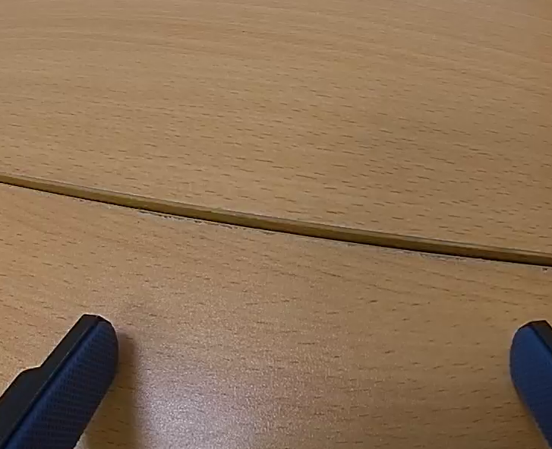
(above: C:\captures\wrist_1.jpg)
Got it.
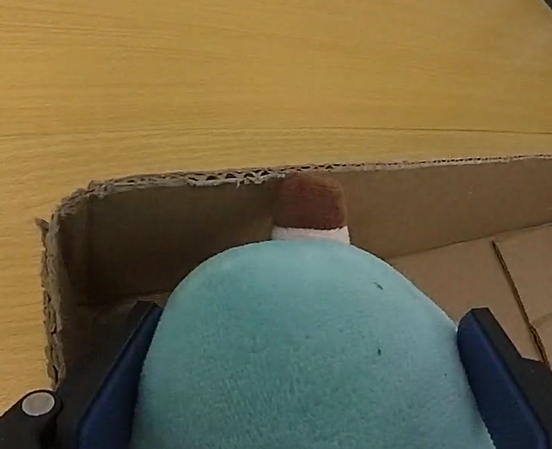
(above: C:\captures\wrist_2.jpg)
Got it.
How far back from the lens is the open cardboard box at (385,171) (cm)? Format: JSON {"answer_cm": 16}
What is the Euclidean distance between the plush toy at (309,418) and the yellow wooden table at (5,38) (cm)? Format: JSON {"answer_cm": 23}
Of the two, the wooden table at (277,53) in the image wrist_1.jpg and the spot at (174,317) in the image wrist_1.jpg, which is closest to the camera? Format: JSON {"answer": "spot at (174,317) in the image wrist_1.jpg"}
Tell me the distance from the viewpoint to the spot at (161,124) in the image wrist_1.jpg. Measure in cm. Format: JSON {"answer_cm": 15}
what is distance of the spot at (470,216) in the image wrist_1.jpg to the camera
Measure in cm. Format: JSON {"answer_cm": 12}
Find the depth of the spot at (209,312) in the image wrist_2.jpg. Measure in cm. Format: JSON {"answer_cm": 10}
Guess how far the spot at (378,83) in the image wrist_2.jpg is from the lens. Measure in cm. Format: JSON {"answer_cm": 30}
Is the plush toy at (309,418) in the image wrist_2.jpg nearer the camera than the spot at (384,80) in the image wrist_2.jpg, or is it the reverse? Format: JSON {"answer": "plush toy at (309,418) in the image wrist_2.jpg"}
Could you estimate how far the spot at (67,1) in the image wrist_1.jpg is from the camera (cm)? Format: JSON {"answer_cm": 20}
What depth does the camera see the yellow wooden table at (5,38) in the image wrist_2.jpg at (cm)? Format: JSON {"answer_cm": 20}
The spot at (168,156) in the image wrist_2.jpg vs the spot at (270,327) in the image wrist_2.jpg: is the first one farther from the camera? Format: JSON {"answer": true}
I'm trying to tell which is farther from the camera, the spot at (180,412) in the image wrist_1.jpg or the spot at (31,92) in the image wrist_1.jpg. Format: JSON {"answer": "spot at (31,92) in the image wrist_1.jpg"}
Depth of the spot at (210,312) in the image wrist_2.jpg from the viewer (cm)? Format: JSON {"answer_cm": 10}
